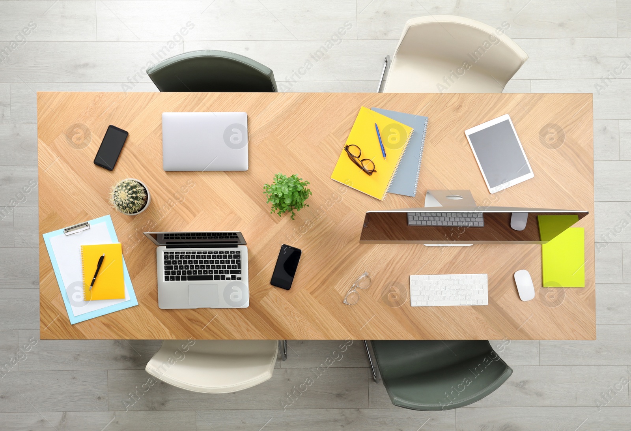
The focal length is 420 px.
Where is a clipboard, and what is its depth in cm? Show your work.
Position in the image: (74, 272)
Opposite edges: (72, 226), (96, 316)
Span in pixels = sqrt((96 - 72)^2 + (316 - 226)^2) = 93 px
Real span ≈ 32.0 cm
Depth = focal length * real span / span in pixels = 420 * 32.0 / 93 = 144.5 cm
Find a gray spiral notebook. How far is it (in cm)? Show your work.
Position in the image: (410, 154)
Opposite edges: (407, 195), (409, 114)
Span in pixels = sqrt((409 - 407)^2 + (195 - 114)^2) = 81 px
Real span ≈ 28.4 cm
Depth = focal length * real span / span in pixels = 420 * 28.4 / 81 = 147.3 cm
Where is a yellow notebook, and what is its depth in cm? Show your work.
Position in the image: (373, 153)
Opposite edges: (358, 190), (387, 117)
Span in pixels = sqrt((387 - 358)^2 + (190 - 117)^2) = 79 px
Real span ≈ 27.2 cm
Depth = focal length * real span / span in pixels = 420 * 27.2 / 79 = 144.6 cm
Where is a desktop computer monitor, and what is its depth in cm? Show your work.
Position in the image: (465, 224)
Opposite edges: (363, 226), (587, 213)
Span in pixels = sqrt((587 - 363)^2 + (226 - 213)^2) = 224 px
Real span ≈ 70.7 cm
Depth = focal length * real span / span in pixels = 420 * 70.7 / 224 = 132.6 cm
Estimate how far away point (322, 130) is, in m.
1.474
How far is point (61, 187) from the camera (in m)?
1.455
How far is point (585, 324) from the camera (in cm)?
143.0
